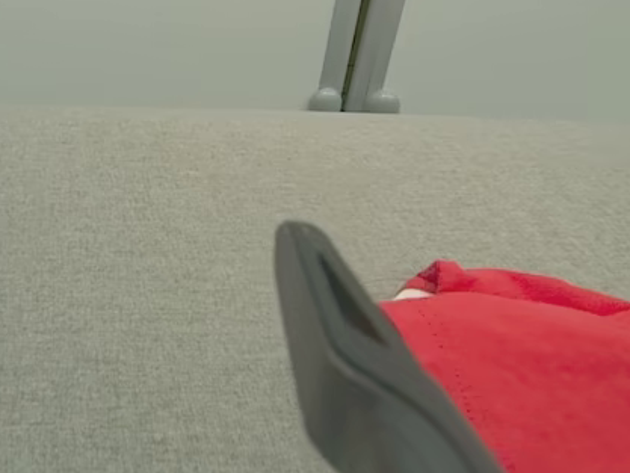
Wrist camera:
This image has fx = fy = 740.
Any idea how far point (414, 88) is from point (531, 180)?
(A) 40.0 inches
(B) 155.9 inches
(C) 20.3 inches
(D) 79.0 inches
(C) 20.3 inches
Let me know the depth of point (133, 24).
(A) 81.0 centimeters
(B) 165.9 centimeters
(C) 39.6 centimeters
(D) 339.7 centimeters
(A) 81.0 centimeters
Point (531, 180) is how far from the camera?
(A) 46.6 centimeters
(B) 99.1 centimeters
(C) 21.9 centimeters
(A) 46.6 centimeters
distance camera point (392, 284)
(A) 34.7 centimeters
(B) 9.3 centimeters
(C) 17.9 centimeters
(A) 34.7 centimeters
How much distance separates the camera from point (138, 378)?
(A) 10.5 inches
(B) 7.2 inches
(A) 10.5 inches
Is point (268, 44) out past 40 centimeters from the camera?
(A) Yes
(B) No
(A) Yes
